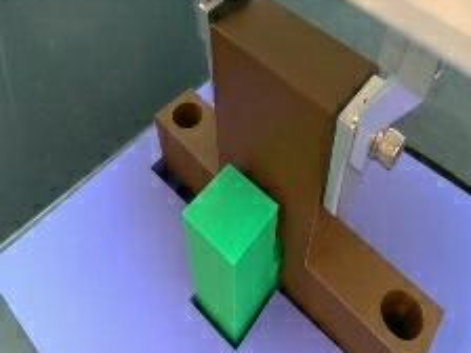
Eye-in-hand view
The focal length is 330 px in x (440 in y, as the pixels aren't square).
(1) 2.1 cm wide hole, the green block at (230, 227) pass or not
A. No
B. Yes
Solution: A
